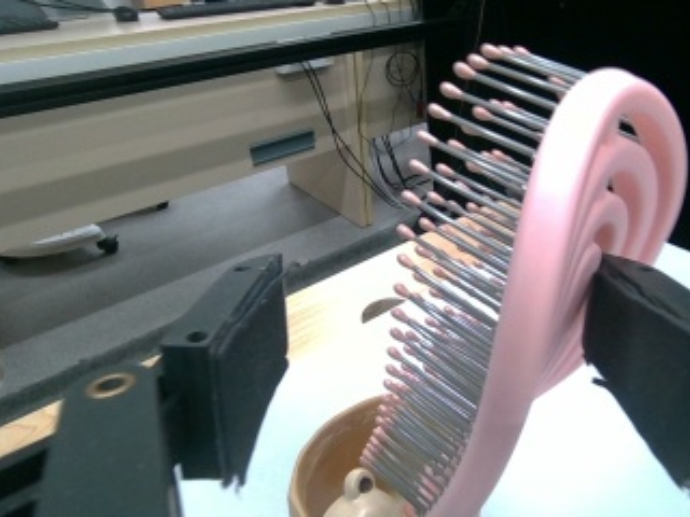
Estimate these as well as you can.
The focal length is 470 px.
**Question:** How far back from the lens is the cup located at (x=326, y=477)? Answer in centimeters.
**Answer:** 20.1 cm

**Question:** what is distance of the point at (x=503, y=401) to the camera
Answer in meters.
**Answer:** 0.075 m

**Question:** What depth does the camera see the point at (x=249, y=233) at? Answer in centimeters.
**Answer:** 177.9 cm

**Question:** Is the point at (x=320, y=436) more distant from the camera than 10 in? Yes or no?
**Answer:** No

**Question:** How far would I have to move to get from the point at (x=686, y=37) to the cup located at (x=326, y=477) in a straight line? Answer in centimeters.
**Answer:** 115.5 cm

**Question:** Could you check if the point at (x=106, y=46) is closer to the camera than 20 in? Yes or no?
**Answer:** No

